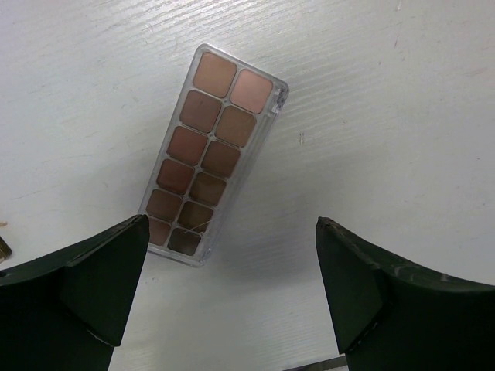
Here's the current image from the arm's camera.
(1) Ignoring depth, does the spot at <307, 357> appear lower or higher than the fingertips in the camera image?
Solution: The spot at <307, 357> is lower in the camera image.
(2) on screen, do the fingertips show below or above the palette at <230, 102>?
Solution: In the photo, the fingertips are below the palette at <230, 102>.
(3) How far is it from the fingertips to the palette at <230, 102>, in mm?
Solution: The palette at <230, 102> is 66 millimetres away.
